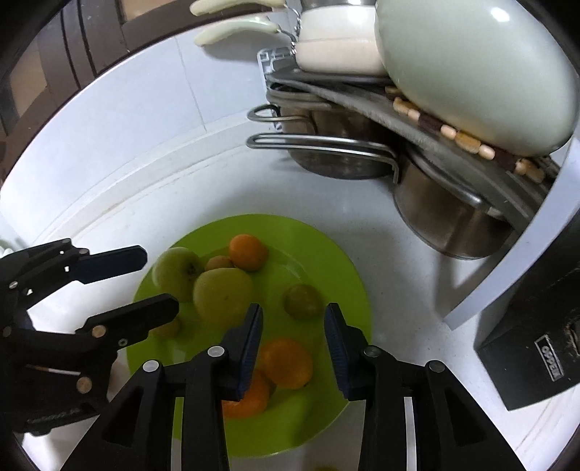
Q1. depth from camera for the spot at (319, 204)
(in inches)
A1. about 10.0 inches

Q2. Along the optical axis, what's the offset from the spot at (225, 292) to the spot at (257, 202)? (in inches)
A2. about 4.8 inches

Q3. Which one is farther, camera-wise: the spot at (281, 77) or the spot at (405, 322)?
A3. the spot at (281, 77)

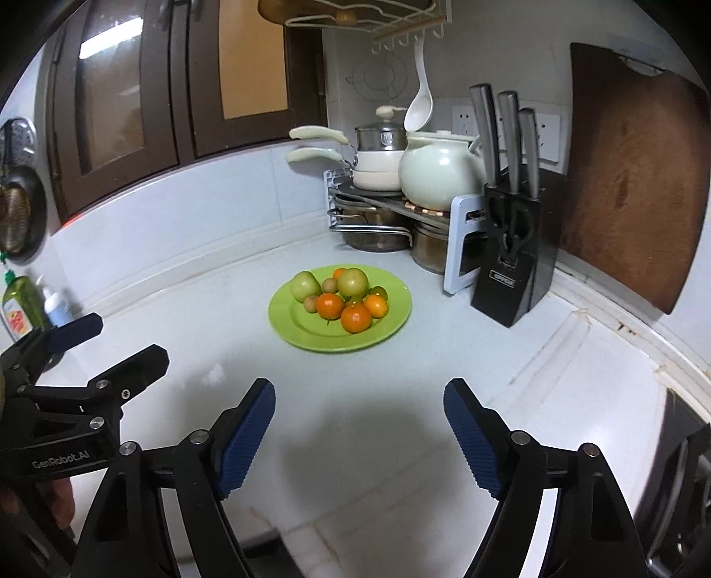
Q4. depth from camera for the spot at (279, 376)
(in inches)
A4. about 12.8 inches

Q5. Along the optical axis, what's the offset from the spot at (325, 448) to the spot at (257, 121)? (in inches)
A5. about 11.2 inches

Q6. Which one is farther, camera-wise: the spot at (461, 469) or the spot at (206, 264)?
A6. the spot at (206, 264)

